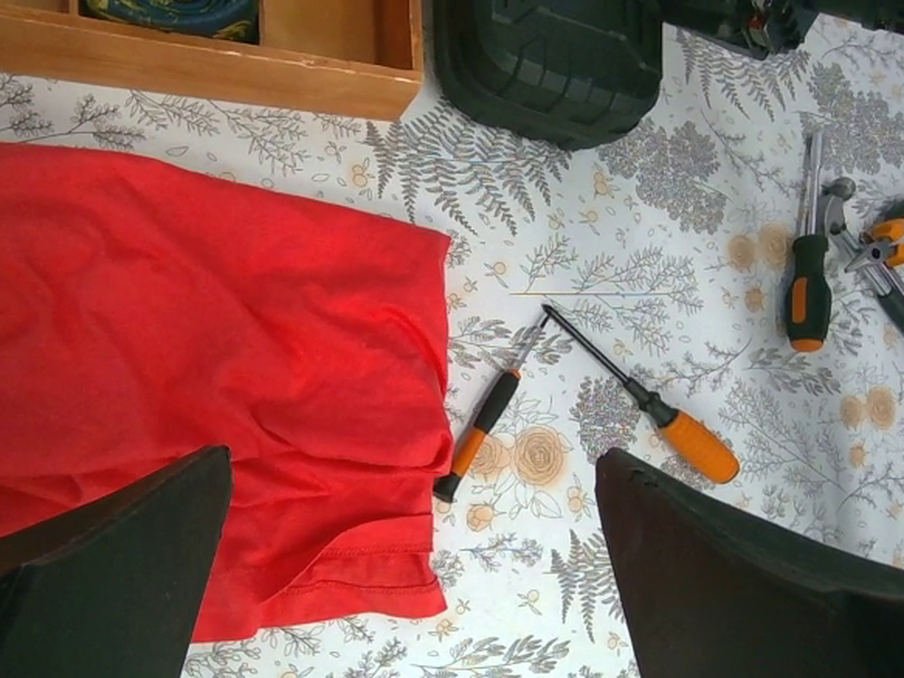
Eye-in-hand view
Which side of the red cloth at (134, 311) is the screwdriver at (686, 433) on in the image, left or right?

right

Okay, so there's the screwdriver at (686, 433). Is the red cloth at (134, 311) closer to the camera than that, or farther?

closer

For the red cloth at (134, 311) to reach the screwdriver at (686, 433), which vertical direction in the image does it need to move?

down

